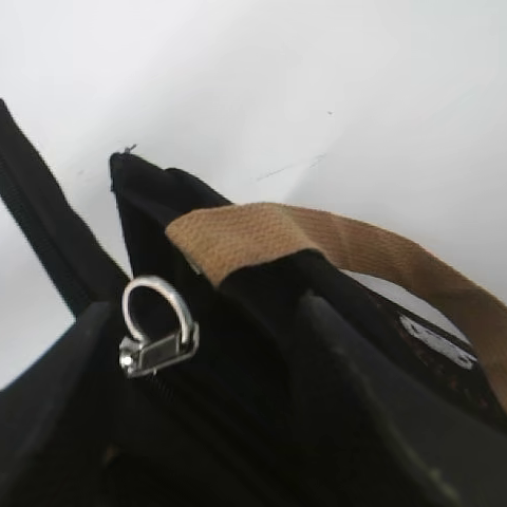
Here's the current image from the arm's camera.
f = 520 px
Q: What side-to-side motion aligns the claw with the bag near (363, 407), in centimetres? Leave out the unit. Positive means left.
A: -2.3
Q: I want to know how far the bag is from the camera. Give it in centimetres. Leave out the unit.
A: 7.7
